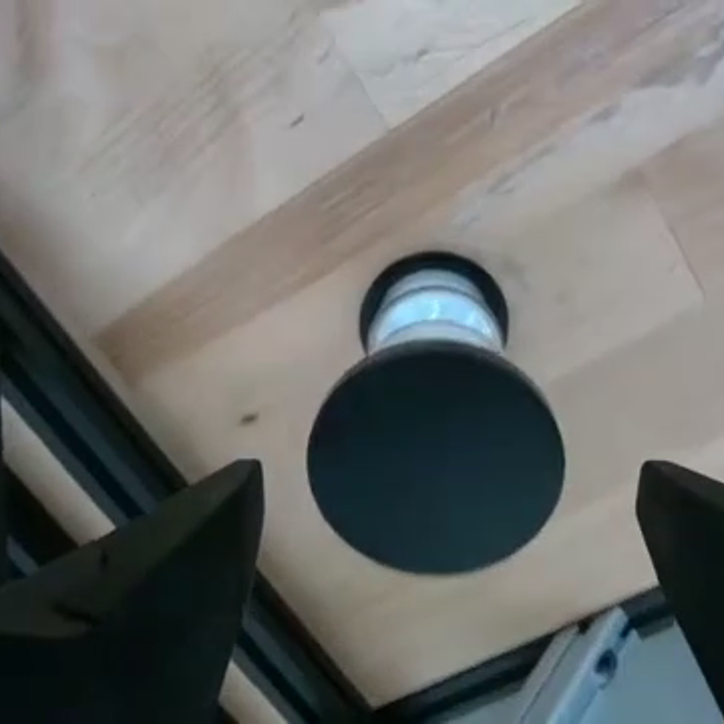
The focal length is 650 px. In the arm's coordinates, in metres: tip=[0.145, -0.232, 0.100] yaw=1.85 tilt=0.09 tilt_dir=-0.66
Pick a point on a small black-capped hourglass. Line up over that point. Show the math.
Small black-capped hourglass: at (435, 435)
Spot straight below the gripper: (449, 456)
Gap right in the image ≈ -0.003 m
Gap up in the image ≈ 0.004 m
Image right, in the arm's axes = (cos(yaw), sin(yaw)) = (cos(1.85), sin(1.85)) = (-0.276, 0.961)
Image up, in the arm's axes = (-sin(yaw), cos(yaw)) = (-0.961, -0.276)
Move = gap right · image right + gap up · image up = -0.003 · (-0.276, 0.961) + 0.004 · (-0.961, -0.276) = (-0.003, -0.004) m
New position = tip + move = (0.145, -0.232) + (-0.003, -0.004) = (0.142, -0.236) m
Distance to move = √((-0.003)² + (-0.004)²) = 0.005 m
Already lined up (within 0.02 m)? 0.005 < 0.02, so yes
